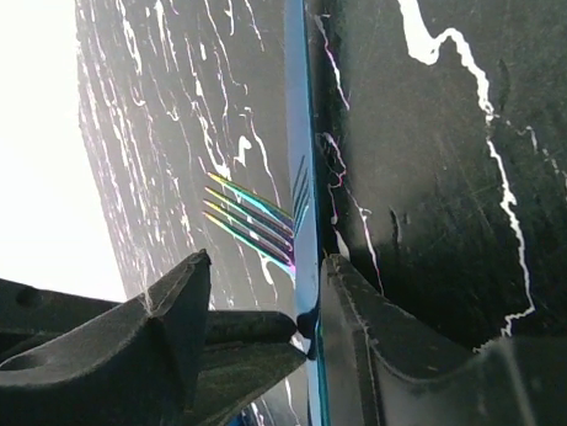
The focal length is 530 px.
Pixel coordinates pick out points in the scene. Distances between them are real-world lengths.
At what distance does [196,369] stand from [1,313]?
0.207 feet

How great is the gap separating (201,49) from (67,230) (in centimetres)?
71.5

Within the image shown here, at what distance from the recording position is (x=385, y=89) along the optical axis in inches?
4.42

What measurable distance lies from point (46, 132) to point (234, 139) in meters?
0.78

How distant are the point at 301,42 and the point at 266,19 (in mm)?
25

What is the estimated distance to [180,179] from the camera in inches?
12.17

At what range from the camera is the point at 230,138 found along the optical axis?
21.1 centimetres

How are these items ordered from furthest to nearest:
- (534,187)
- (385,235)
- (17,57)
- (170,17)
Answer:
(17,57)
(170,17)
(385,235)
(534,187)

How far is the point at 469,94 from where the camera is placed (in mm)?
91

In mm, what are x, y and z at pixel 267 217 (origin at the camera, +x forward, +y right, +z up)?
(194, -6, -1)

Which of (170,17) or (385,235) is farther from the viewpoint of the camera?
(170,17)

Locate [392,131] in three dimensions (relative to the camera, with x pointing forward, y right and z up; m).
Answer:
(0.114, 0.023, 0.018)

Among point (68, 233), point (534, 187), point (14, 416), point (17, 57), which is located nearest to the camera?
point (14, 416)

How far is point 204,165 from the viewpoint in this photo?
0.837 ft

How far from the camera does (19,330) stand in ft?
0.49

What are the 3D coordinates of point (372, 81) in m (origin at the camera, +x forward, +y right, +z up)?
(0.116, 0.019, 0.029)

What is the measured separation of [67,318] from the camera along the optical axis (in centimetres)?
15.9

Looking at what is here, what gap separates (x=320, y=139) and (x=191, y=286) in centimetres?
5.2

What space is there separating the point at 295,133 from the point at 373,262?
0.04 m

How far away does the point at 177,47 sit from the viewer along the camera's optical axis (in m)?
0.25

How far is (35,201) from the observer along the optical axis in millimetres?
853

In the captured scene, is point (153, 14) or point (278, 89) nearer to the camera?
point (278, 89)

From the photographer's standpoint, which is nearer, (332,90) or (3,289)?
(332,90)
